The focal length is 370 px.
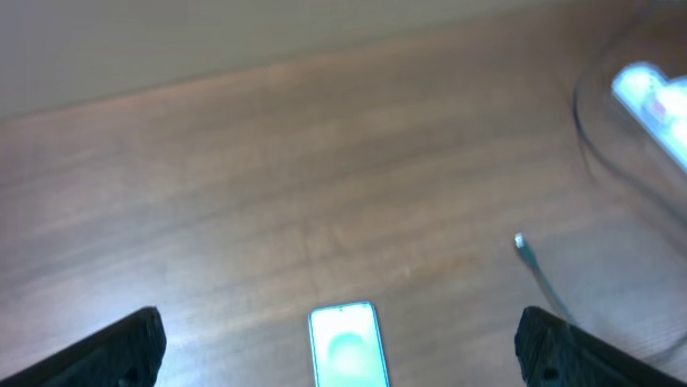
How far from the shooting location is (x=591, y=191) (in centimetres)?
46.7

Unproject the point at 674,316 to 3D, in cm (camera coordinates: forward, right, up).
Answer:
(39.2, 36.2, -13.5)

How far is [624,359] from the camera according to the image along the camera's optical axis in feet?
0.214

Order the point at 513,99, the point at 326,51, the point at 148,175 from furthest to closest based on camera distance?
the point at 326,51
the point at 513,99
the point at 148,175

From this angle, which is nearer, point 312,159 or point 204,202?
point 204,202

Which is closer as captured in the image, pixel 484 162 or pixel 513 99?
pixel 484 162

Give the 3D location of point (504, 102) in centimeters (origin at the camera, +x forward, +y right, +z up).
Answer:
(53.8, 23.9, 13.5)

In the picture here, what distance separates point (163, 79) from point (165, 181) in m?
0.174

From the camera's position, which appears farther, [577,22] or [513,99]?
[577,22]

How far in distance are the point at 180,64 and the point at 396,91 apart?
1.049ft

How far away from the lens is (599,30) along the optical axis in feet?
2.019

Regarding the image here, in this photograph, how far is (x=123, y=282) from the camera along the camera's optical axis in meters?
0.411

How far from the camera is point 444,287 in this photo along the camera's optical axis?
408 mm

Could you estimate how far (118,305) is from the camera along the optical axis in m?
0.398

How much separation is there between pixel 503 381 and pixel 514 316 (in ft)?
0.224

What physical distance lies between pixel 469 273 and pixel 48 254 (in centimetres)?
49.5

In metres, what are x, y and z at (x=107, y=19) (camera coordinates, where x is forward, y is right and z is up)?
(0.444, -0.291, 0.214)

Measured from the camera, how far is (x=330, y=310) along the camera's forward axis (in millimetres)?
391

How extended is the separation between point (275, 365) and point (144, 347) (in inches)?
12.54

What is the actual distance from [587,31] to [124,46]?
28.50 inches

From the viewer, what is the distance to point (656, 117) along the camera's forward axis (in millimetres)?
488

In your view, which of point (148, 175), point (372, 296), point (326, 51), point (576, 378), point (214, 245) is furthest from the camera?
point (326, 51)

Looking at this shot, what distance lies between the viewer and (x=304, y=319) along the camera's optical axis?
0.392 meters
